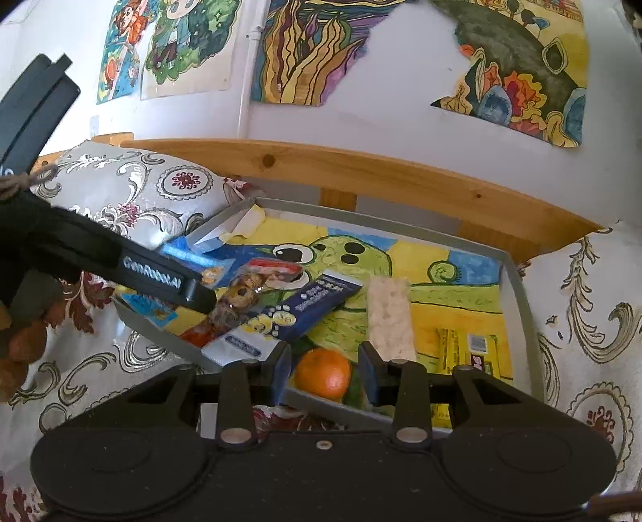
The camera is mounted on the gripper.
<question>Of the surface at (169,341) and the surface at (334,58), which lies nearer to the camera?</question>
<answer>the surface at (169,341)</answer>
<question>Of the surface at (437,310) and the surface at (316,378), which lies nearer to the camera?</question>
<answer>the surface at (316,378)</answer>
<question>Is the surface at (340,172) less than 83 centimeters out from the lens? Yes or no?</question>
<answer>yes</answer>
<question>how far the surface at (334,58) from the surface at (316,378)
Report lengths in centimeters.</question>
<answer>~44.0 centimeters</answer>
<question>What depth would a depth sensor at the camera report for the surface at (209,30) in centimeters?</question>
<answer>~39.6 centimeters</answer>
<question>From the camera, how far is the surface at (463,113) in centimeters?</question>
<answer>~34.7 centimeters</answer>
